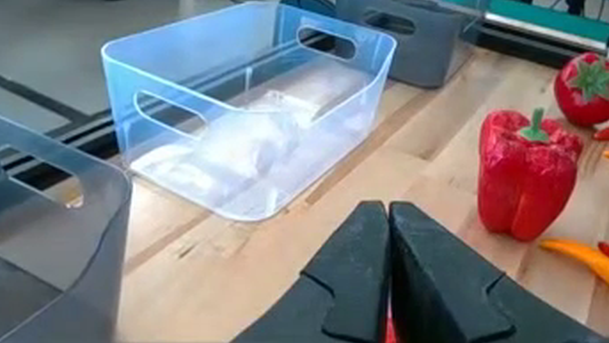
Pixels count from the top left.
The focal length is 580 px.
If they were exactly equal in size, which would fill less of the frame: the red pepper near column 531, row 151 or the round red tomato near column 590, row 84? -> The round red tomato
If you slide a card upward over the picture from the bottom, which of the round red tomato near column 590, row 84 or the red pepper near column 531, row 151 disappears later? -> The round red tomato
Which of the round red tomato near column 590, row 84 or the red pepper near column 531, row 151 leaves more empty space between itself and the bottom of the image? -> The round red tomato
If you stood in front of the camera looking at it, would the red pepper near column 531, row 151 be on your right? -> No
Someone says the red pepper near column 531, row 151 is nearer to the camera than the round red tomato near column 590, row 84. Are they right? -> Yes
